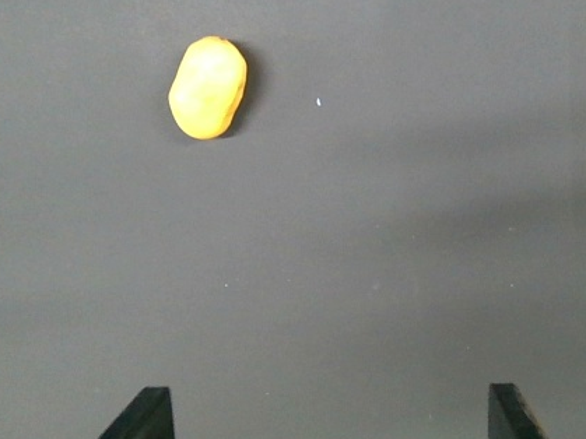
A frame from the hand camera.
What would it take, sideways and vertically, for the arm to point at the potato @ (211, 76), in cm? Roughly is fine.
The move is 12cm to the left and 15cm up.

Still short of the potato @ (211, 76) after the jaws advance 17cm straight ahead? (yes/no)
yes

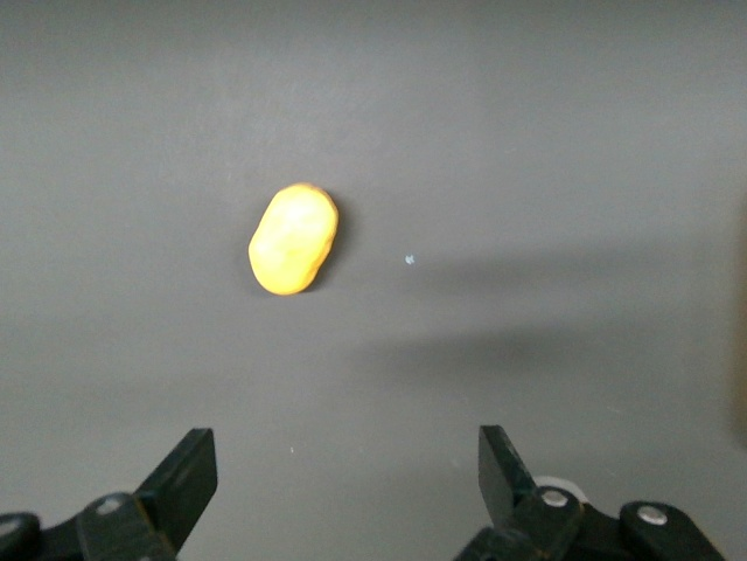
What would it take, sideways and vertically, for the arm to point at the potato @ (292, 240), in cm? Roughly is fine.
The move is 6cm to the left and 8cm up.

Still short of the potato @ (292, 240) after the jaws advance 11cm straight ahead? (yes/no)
yes

